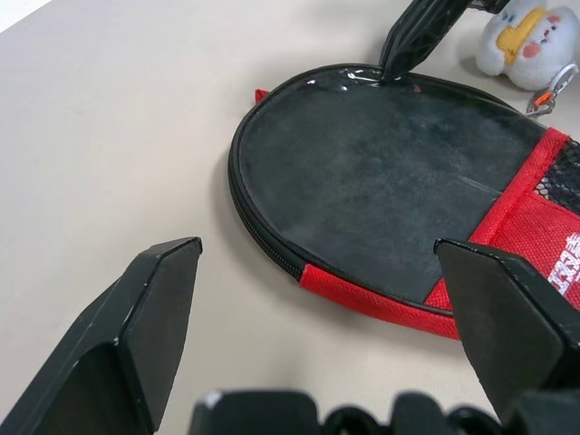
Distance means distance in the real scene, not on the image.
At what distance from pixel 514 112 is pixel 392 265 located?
5.62 inches

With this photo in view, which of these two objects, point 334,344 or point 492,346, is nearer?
point 492,346

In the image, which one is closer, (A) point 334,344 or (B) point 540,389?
(B) point 540,389

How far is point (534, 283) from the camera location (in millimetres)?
69

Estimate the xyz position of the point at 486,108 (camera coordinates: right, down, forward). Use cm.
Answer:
(12.5, -7.1, 22.6)

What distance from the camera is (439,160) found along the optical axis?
207 millimetres

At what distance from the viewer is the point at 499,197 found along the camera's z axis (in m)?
0.192

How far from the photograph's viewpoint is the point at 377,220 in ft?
0.601

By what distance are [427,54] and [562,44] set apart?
0.275 ft

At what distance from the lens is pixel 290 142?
8.52 inches

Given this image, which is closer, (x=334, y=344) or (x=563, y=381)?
(x=563, y=381)

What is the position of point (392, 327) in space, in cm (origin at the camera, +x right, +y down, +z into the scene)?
(5.0, 5.2, 17.3)

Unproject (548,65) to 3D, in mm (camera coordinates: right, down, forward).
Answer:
(173, -103, 237)

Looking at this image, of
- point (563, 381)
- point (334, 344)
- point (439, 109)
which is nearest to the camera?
point (563, 381)

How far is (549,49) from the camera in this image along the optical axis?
0.760ft

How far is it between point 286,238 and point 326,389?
69 millimetres

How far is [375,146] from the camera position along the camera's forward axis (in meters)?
0.214

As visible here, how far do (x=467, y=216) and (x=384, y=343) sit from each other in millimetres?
80

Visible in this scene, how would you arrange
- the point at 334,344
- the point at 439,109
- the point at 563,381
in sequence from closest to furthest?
the point at 563,381, the point at 334,344, the point at 439,109

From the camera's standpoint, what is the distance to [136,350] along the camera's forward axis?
0.203ft

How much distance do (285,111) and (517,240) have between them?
152mm

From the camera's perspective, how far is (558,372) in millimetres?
60

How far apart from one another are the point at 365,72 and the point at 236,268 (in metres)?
0.160
